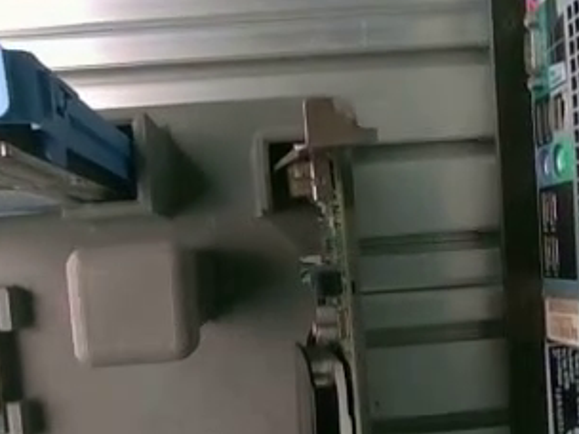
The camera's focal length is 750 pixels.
**What's the distance to point 286,141 from the camera position? Tell me briefly.**
11.2 in, roughly.

**Out of point 536,136 and the gpu near 330,408, which is closer in? Tell me briefly.**
The gpu near 330,408, it seems.

**How far is point 406,343 from where the picture was taken? Answer in a sentence.**
That's 12.7 in.

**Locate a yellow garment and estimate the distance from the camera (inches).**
I can't see the yellow garment here.

